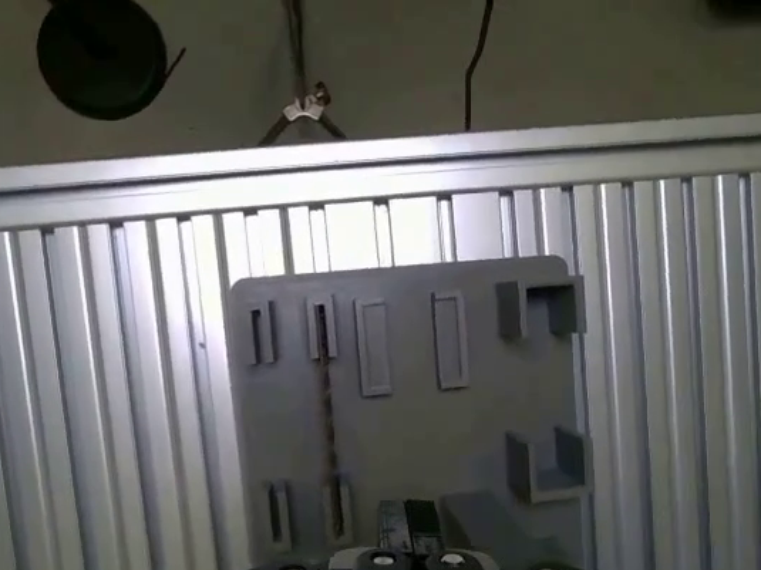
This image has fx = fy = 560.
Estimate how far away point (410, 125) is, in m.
1.129
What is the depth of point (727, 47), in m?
1.196
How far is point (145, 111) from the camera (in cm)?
109.2
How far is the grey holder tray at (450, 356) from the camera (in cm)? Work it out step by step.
True size ≈ 20.8 cm
Edges: (238, 424), (574, 408)
Size in the image = √((574 − 238)² + (424 − 408)²) = 336 px
Distance = focal length × true size / size in the image = 560 × 20.8 / 336 = 34.7 cm
